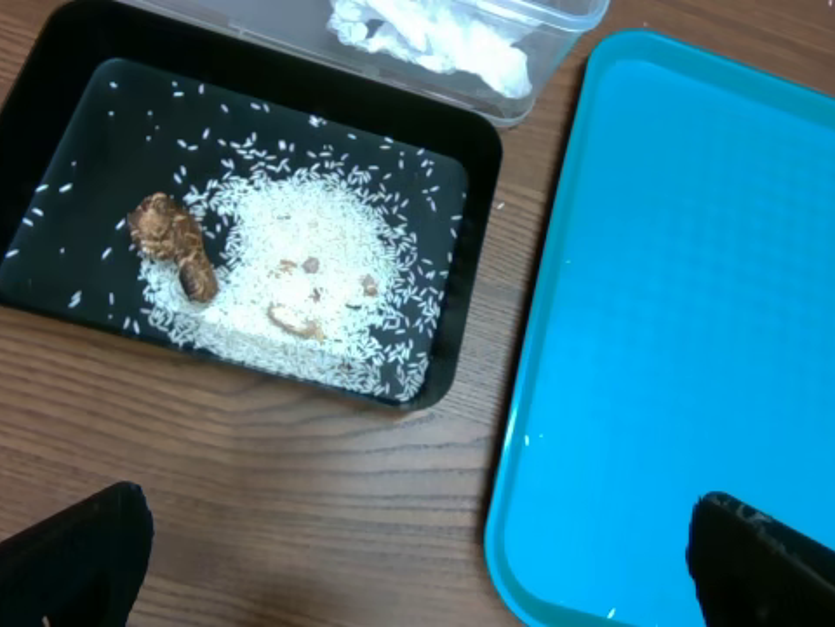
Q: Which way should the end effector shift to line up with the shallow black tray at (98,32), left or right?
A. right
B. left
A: B.
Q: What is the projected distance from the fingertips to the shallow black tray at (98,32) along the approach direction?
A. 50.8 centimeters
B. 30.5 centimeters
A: B.
